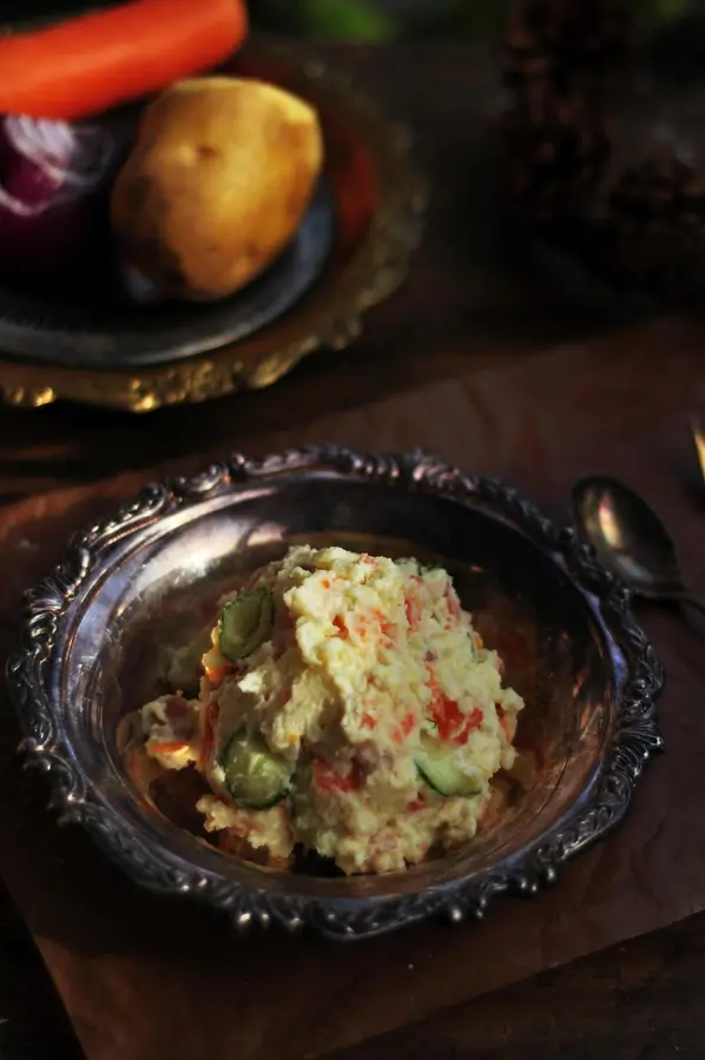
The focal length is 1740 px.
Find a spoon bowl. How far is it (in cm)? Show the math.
Position in the image: (627, 537)
Edges: (580, 479), (677, 598)
Size in the image = sqrt((677 - 580)**2 + (598 - 479)**2) = 154 px
Real size ~ 5.4 cm
Depth = focal length * real size / size in the image = 1740 * 5.4 / 154 = 61.0 cm
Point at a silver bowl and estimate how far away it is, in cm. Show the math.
Position in the image: (386, 517)
Edges: (22, 649), (654, 696)
Size in the image = sqrt((654 - 22)**2 + (696 - 649)**2) = 634 px
Real size ~ 20.1 cm
Depth = focal length * real size / size in the image = 1740 * 20.1 / 634 = 55.2 cm
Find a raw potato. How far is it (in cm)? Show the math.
Position in the image: (215, 185)
Edges: (151, 279), (278, 88)
Size in the image = sqrt((278 - 151)**2 + (279 - 88)**2) = 229 px
Real size ~ 8.6 cm
Depth = focal length * real size / size in the image = 1740 * 8.6 / 229 = 65.3 cm
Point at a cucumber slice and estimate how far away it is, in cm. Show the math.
Position in the image: (245, 623)
Edges: (226, 657), (264, 588)
Size in the image = sqrt((264 - 226)**2 + (657 - 588)**2) = 79 px
Real size ~ 2.4 cm
Depth = focal length * real size / size in the image = 1740 * 2.4 / 79 = 52.9 cm
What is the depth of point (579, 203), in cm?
73.2
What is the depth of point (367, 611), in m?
0.531
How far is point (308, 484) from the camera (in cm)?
59.3
